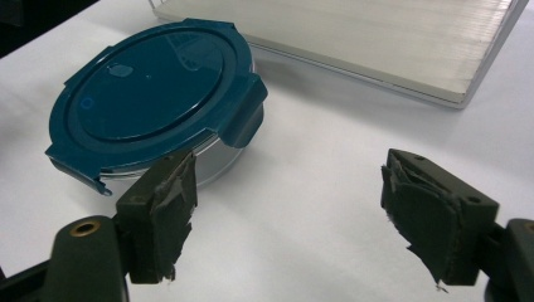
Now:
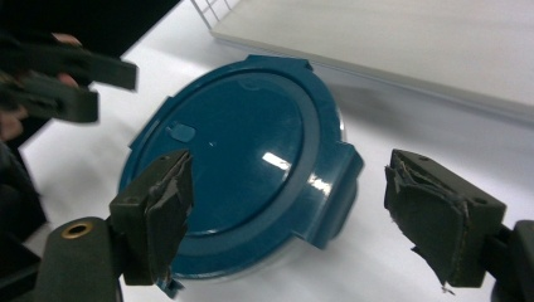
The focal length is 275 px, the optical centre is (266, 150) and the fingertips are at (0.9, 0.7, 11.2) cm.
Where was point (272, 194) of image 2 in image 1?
[193, 108]
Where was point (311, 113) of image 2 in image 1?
[231, 58]
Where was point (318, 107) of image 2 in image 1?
[237, 53]
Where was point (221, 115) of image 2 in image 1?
[158, 58]
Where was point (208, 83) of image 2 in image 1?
[149, 36]
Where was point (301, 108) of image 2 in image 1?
[224, 54]
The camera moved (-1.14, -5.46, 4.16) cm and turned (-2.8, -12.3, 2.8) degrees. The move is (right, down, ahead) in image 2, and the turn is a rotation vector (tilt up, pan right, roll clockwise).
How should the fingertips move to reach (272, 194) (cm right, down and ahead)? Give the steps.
Same point in image 1: (193, 108)
Lens distortion: small
Corrected for the turn = (193, 108) rotated by (2.8, 12.3, -2.8) degrees = (251, 98)
Disparity in y = 98 - 194 = -96 px
Pixels from centre = 98 - 150 = -52 px
Depth = (focal length × move down - pixels from centre × move ahead) / disparity = (275 × (-5.46) - (-52) × 4.16) / (-96) = (-1501.5 - (-216.32)) / (-96) = -1285.18 / (-96) = 13.4 cm
Right of the camera = (x - centre x) × depth / focal length = (272 - 266) × 13.4 / 275 = 0.3 cm
Down from the camera = (y - centre y) × depth / focal length = (194 - 150) × 13.4 / 275 = 2.1 cm
From the fingertips = (right, down, depth) - fingertips = (0.3, 2.1, 13.4) - (0.9, 0.7, 11.2) = (-0.6, 1.4, 2.2) cm
Between the fingers? no
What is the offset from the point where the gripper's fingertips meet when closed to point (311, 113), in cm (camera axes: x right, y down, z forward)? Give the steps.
Same point in image 1: (231, 58)
Lens distortion: small
Corrected for the turn = (231, 58) rotated by (2.8, 12.3, -2.8) degrees = (285, 44)
Disparity in y = 44 - 113 = -69 px
Pixels from centre = 44 - 150 = -106 px
Depth = (focal length × move down - pixels from centre × move ahead) / disparity = (275 × (-5.46) - (-106) × 4.16) / (-69) = (-1501.5 - (-440.96)) / (-69) = -1060.54 / (-69) = 15.4 cm
Right of the camera = (x - centre x) × depth / focal length = (311 - 266) × 15.4 / 275 = 2.5 cm
Down from the camera = (y - centre y) × depth / focal length = (113 - 150) × 15.4 / 275 = -2.1 cm
From the fingertips = (right, down, depth) - fingertips = (2.5, -2.1, 15.4) - (0.9, 0.7, 11.2) = (1.6, -2.8, 4.2) cm
Between the fingers? no
